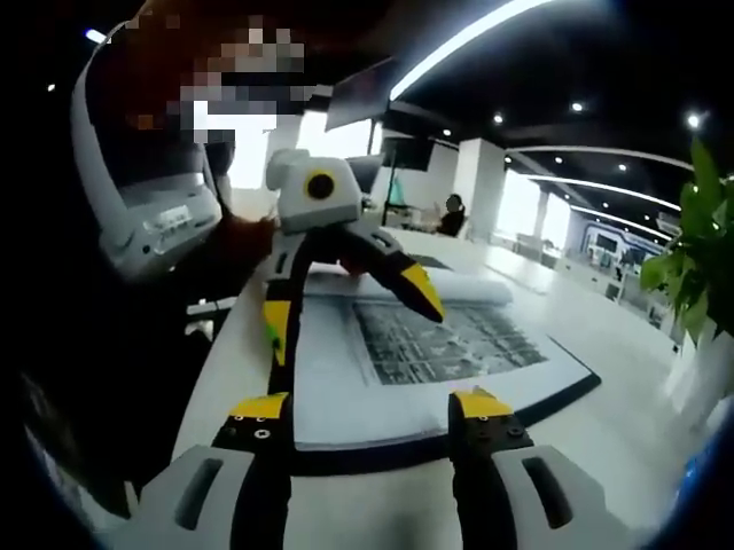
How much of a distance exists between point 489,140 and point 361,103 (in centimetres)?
424.3

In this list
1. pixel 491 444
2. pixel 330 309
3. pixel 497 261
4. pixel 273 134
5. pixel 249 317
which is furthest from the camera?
pixel 273 134

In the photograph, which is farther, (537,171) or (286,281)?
(537,171)

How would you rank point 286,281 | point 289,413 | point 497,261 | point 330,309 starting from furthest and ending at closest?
point 497,261, point 330,309, point 286,281, point 289,413

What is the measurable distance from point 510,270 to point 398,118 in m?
4.810

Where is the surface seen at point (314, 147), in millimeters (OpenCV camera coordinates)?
(-1103, -2637, 4156)

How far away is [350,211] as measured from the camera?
0.675 ft

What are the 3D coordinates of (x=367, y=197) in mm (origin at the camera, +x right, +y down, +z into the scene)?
(-16, -402, 1117)

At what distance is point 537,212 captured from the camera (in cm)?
480.7

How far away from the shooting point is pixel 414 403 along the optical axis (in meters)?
0.140

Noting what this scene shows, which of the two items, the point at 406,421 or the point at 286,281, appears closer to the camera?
the point at 406,421

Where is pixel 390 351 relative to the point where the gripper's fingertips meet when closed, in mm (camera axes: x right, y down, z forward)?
(5, 3, 67)

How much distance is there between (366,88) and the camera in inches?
38.45

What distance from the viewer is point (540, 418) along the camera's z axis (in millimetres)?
125

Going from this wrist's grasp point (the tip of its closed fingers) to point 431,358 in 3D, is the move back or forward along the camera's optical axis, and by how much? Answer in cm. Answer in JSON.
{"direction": "forward", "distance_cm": 6.5}

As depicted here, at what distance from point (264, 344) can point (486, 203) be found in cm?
501.4

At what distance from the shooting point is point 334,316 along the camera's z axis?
0.769ft

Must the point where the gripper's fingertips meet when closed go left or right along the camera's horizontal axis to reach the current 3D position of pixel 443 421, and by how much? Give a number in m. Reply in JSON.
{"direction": "right", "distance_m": 0.033}

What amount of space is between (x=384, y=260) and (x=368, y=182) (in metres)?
1.029

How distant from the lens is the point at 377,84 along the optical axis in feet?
3.008

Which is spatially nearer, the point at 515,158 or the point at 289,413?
the point at 289,413

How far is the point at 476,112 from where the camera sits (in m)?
3.134

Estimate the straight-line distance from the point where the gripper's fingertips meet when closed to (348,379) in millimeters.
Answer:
39

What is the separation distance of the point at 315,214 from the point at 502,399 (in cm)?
21.1

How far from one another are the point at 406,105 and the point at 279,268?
468.3 centimetres

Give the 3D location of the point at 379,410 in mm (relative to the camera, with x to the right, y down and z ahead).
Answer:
(5, 78, 131)

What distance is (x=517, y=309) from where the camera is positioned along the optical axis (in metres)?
0.338
